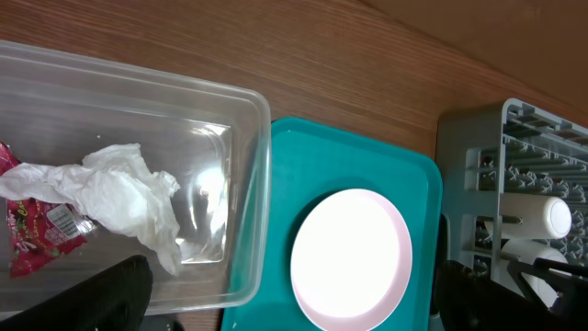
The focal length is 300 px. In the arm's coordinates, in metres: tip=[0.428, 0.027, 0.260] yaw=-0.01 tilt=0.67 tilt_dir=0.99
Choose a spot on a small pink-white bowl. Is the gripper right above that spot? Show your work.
Small pink-white bowl: pixel (352, 249)
Going straight down, the gripper lands at: (201, 215)
Offset right in the picture ≈ 0.200 m
Offset up in the picture ≈ -0.049 m
Picture right, in the arm's axes = (cos(yaw), sin(yaw)) = (cos(-0.01), sin(-0.01)) = (1.000, -0.010)
Picture up, in the arm's axes = (-sin(yaw), cos(yaw)) = (0.010, 1.000)
Move = offset right · picture right + offset up · picture up = 0.200 · (1.000, -0.010) + (-0.049) · (0.010, 1.000) = (0.200, -0.051) m
New position = tip + move = (0.428, 0.027) + (0.200, -0.051) = (0.628, -0.024) m
Length of the move = √(0.200² + (-0.051)²) = 0.206 m
Lined up (within 0.02 m)? 0.206 ≥ 0.02, so no
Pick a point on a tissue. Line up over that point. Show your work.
Tissue: pixel (111, 188)
Going straight down, the gripper lands at: (201, 215)
Offset right in the picture ≈ -0.082 m
Offset up in the picture ≈ 0.028 m
Picture right, in the arm's axes = (cos(yaw), sin(yaw)) = (cos(-0.01), sin(-0.01)) = (1.000, -0.010)
Picture up, in the arm's axes = (-sin(yaw), cos(yaw)) = (0.010, 1.000)
Move = offset right · picture right + offset up · picture up = -0.082 · (1.000, -0.010) + 0.028 · (0.010, 1.000) = (-0.082, 0.029) m
New position = tip + move = (0.428, 0.027) + (-0.082, 0.029) = (0.346, 0.056) m
Length of the move = √((-0.082)² + 0.029²) = 0.087 m
Lined up to begin with (within 0.02 m)? 0.087 ≥ 0.02, so no
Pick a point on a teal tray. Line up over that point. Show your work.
Teal tray: pixel (327, 160)
Going straight down, the gripper lands at: (201, 215)
Offset right in the picture ≈ 0.161 m
Offset up in the picture ≈ 0.072 m
Picture right, in the arm's axes = (cos(yaw), sin(yaw)) = (cos(-0.01), sin(-0.01)) = (1.000, -0.010)
Picture up, in the arm's axes = (-sin(yaw), cos(yaw)) = (0.010, 1.000)
Move = offset right · picture right + offset up · picture up = 0.161 · (1.000, -0.010) + 0.072 · (0.010, 1.000) = (0.162, 0.070) m
New position = tip + move = (0.428, 0.027) + (0.162, 0.070) = (0.590, 0.097) m
Length of the move = √(0.162² + 0.070²) = 0.176 m
Lined up to begin with (within 0.02 m)? 0.176 ≥ 0.02, so no
